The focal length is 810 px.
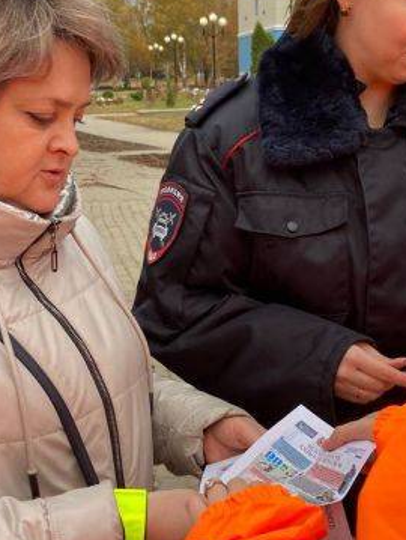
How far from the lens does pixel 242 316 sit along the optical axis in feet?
6.65

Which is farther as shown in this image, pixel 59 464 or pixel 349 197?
pixel 349 197

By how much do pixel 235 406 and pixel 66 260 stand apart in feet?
1.87

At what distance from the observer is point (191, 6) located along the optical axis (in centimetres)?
6628

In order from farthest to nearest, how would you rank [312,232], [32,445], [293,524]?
[312,232] → [32,445] → [293,524]

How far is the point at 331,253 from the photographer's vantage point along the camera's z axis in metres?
1.96

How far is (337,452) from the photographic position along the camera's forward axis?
1692 mm

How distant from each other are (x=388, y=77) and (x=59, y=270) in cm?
96

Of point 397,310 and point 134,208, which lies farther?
point 134,208

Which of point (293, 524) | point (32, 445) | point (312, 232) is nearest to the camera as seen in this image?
point (293, 524)

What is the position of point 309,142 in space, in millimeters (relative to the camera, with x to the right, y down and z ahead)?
(252, -300, 1935)

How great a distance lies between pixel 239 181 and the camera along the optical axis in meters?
1.99

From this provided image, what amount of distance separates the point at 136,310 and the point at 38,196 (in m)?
0.69

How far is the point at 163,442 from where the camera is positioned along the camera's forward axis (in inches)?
73.3

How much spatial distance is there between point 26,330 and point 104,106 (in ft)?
169

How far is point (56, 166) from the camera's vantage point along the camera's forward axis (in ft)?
5.13

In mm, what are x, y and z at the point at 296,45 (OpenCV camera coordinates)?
(235, -550, 2047)

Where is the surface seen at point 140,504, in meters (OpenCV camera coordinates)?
(-0.11, 0.41, 1.39)

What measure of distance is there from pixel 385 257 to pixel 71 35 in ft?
2.89

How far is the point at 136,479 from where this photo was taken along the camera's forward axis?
1.61m

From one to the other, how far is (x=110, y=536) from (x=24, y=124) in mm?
739

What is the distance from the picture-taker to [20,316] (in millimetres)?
1457

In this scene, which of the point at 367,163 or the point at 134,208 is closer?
the point at 367,163
